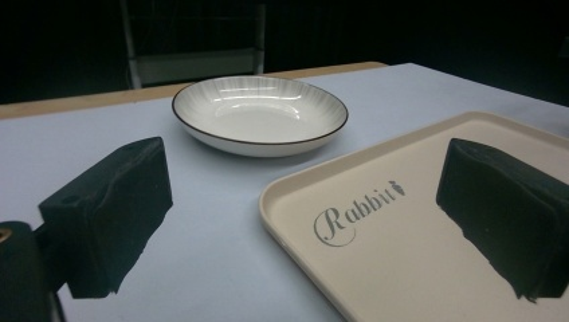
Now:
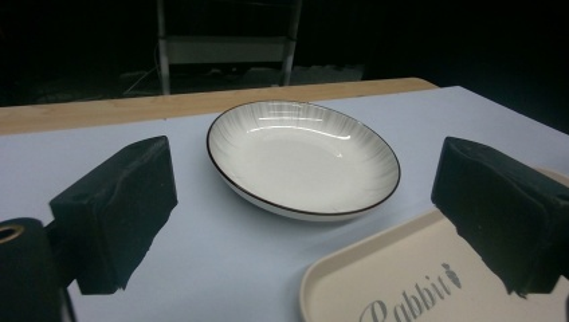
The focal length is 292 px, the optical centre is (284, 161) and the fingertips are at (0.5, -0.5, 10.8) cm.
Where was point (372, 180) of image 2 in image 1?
[327, 129]
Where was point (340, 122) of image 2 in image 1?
[296, 89]
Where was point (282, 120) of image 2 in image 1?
[243, 91]
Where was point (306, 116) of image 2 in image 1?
[265, 87]
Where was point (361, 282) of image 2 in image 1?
[317, 197]
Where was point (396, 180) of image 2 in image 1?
[344, 119]
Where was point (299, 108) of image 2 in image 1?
[258, 80]
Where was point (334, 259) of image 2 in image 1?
[291, 180]
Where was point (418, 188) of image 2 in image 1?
[368, 133]
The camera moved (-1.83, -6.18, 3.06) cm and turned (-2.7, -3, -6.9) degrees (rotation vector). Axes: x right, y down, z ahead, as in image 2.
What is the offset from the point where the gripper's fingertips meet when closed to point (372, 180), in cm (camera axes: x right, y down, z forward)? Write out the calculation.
Match in image 1: (327, 129)
Lens distortion: small
With the camera's turn undone = (327, 129) rotated by (2.7, 3, 6.9) degrees = (347, 121)
Disparity in y = 121 - 180 = -59 px
Pixels from centre = 121 - 161 = -40 px
Depth = (focal length × move down - pixels from centre × move ahead) / disparity = (292 × (-6.18) - (-40) × 3.06) / (-59) = (-1804.56 - (-122.4)) / (-59) = -1682.16 / (-59) = 28.5 cm
Right of the camera = (x - centre x) × depth / focal length = (372 - 284) × 28.5 / 292 = 8.6 cm
Down from the camera = (y - centre y) × depth / focal length = (180 - 161) × 28.5 / 292 = 1.9 cm
From the fingertips = (right, down, depth) - fingertips = (8.6, 1.9, 28.5) - (0.5, -0.5, 10.8) = (8.1, 2.4, 17.7) cm
Would the fingertips close on that exact spot? no
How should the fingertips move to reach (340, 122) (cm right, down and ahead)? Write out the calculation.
Match in image 1: (296, 89)
Lens distortion: small
With the camera's turn undone = (296, 89) rotated by (2.7, 3, 6.9) degrees = (321, 77)
Disparity in y = 77 - 122 = -45 px
Pixels from centre = 77 - 161 = -84 px
Depth = (focal length × move down - pixels from centre × move ahead) / disparity = (292 × (-6.18) - (-84) × 3.06) / (-45) = (-1804.56 - (-257.04)) / (-45) = -1547.52 / (-45) = 34.4 cm
Right of the camera = (x - centre x) × depth / focal length = (340 - 284) × 34.4 / 292 = 6.6 cm
Down from the camera = (y - centre y) × depth / focal length = (122 - 161) × 34.4 / 292 = -4.6 cm
From the fingertips = (right, down, depth) - fingertips = (6.6, -4.6, 34.4) - (0.5, -0.5, 10.8) = (6.1, -4.1, 23.6) cm
Would the fingertips close on that exact spot? no
